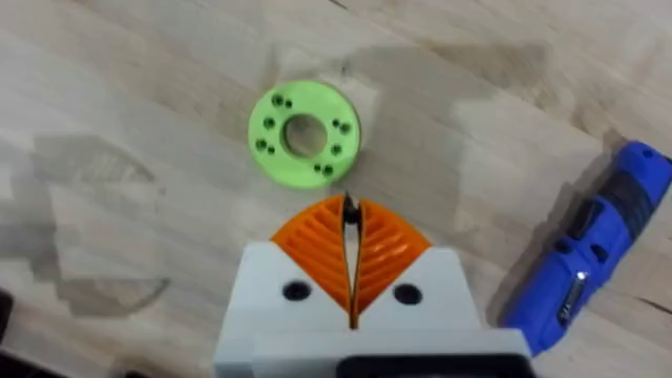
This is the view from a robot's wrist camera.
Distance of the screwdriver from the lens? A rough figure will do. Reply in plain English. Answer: From the lens, the screwdriver is about 12 in away.
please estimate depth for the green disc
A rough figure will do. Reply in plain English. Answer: The green disc sits 13 in from the camera.
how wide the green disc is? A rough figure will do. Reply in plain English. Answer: A gripper closing on the green disc needs an opening of about 3 in.
